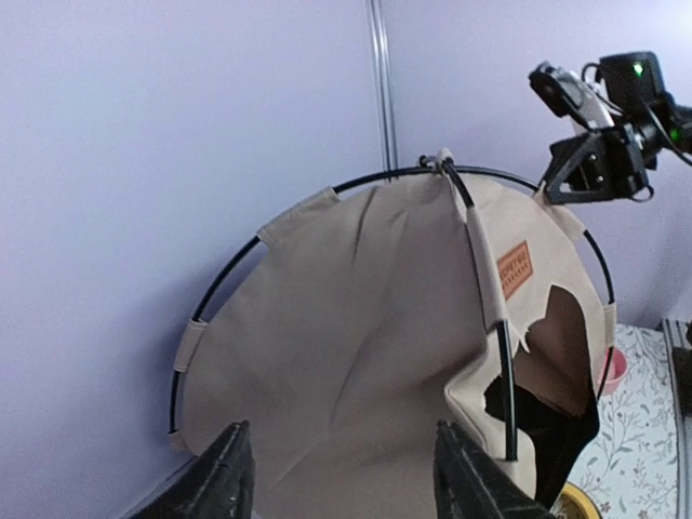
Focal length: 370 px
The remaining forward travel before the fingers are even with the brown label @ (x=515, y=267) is 0.158 m.
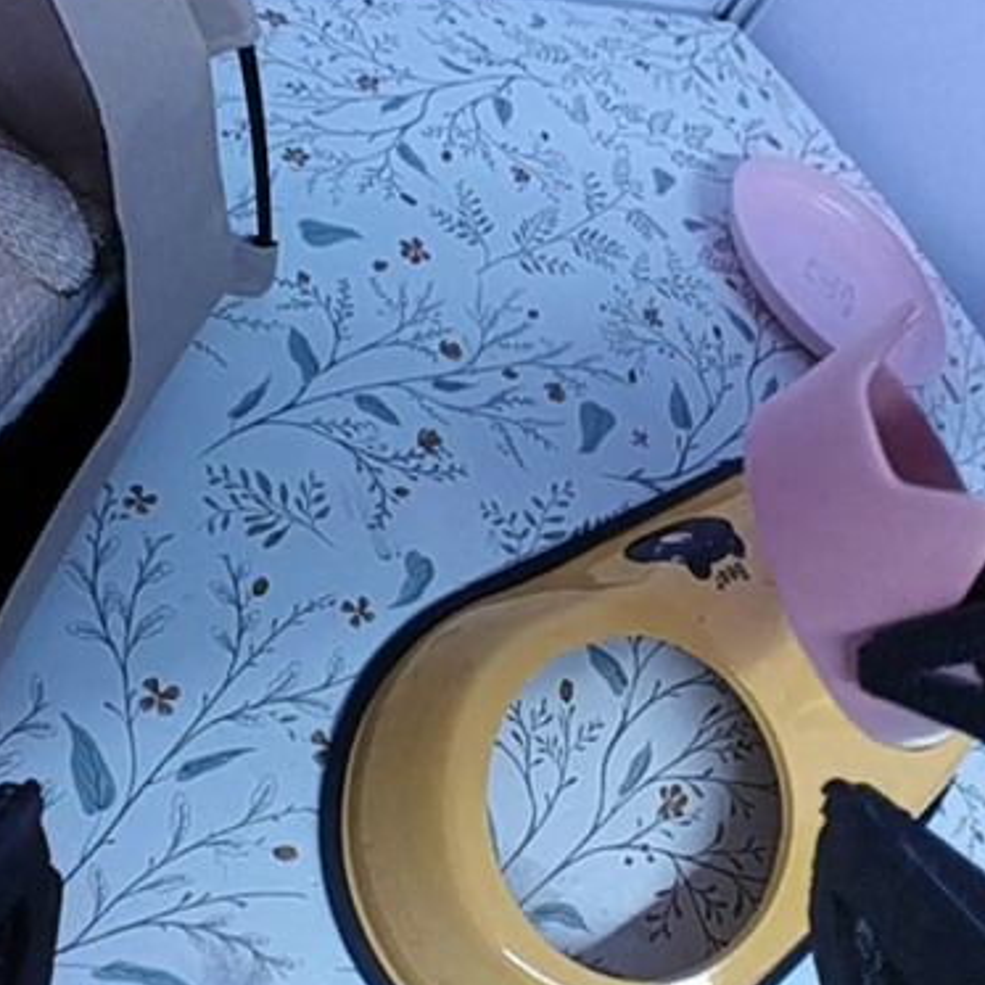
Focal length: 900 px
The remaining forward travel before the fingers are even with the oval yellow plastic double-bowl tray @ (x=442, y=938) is 0.089 m.
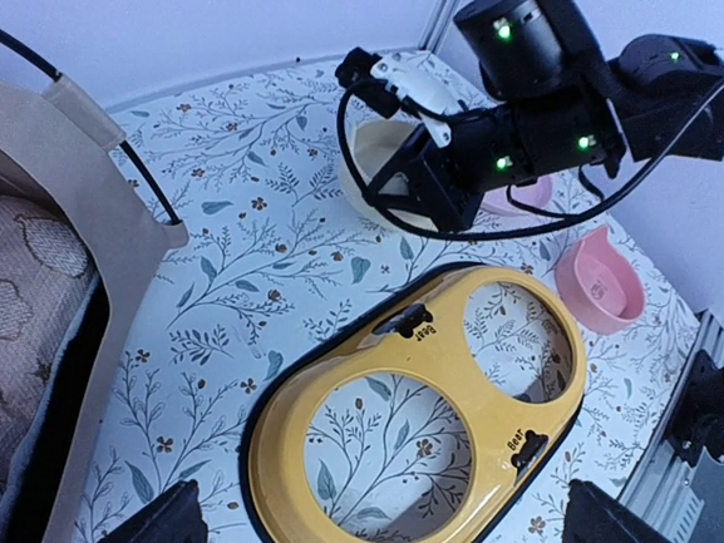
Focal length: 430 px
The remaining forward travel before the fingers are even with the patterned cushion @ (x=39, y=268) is 0.152 m.
